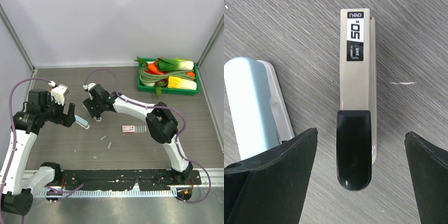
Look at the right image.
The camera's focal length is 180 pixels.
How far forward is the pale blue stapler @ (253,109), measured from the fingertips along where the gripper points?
Approximately 1.5 cm
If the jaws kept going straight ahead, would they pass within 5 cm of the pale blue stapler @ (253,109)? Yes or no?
No
